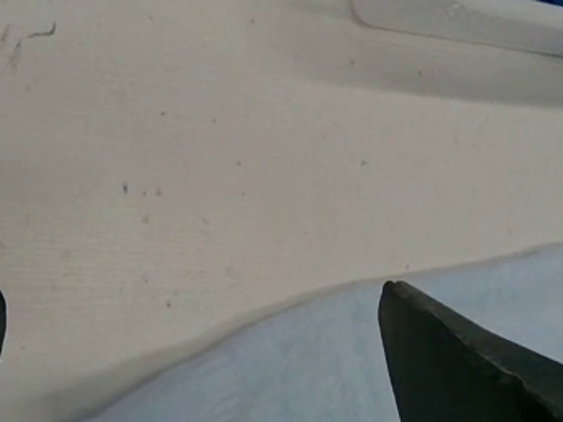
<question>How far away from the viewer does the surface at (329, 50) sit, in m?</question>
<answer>Approximately 0.413 m.</answer>
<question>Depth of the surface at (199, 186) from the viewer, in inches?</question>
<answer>That's 13.7 in.</answer>
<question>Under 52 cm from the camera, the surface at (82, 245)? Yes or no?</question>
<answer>Yes</answer>
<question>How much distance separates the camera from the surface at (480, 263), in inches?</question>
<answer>17.6 in, roughly.</answer>
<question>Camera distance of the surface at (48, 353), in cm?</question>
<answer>29.1 cm or so.</answer>
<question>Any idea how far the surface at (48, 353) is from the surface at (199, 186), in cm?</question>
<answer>I get 11.6 cm.</answer>
